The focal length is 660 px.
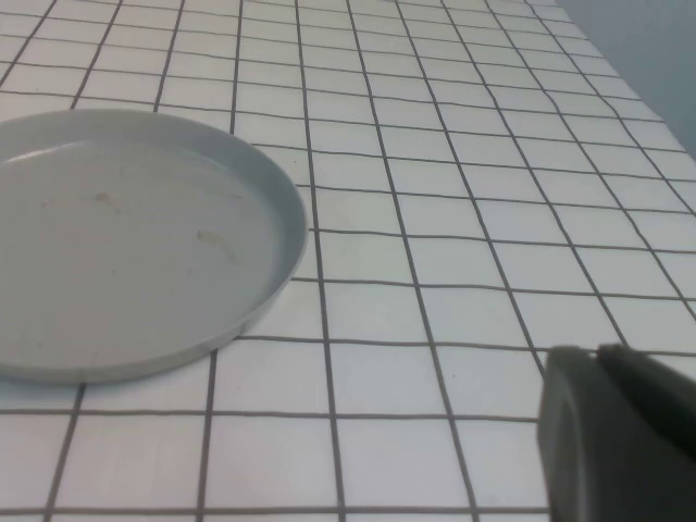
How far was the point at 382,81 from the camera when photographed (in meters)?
0.50

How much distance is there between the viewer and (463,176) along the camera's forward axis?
412mm

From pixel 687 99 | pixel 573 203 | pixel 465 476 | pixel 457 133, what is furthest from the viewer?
pixel 687 99

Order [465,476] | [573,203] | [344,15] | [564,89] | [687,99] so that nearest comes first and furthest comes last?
[465,476] < [573,203] < [564,89] < [344,15] < [687,99]

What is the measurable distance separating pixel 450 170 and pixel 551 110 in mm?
134

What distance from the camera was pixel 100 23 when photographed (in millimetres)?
507

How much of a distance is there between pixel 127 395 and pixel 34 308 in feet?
0.20

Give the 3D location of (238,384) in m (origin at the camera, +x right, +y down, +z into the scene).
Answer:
(-0.043, 0.045, 0.269)

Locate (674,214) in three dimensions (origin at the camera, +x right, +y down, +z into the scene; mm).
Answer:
(203, -37, 411)

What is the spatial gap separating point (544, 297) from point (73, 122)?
0.886ft

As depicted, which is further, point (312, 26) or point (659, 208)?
point (312, 26)

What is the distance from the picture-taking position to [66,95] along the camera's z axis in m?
0.42

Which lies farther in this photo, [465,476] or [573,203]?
[573,203]

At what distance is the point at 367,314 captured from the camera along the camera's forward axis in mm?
309

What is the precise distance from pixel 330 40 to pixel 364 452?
0.39 m

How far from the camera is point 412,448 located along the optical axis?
0.842ft

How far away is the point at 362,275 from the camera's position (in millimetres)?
329

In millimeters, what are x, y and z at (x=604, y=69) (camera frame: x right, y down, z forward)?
(222, -178, 573)

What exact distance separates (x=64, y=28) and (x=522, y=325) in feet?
1.31

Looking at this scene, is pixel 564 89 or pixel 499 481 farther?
pixel 564 89

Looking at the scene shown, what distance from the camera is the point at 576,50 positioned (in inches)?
23.52

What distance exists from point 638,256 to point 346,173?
0.569ft

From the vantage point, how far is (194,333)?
0.28m
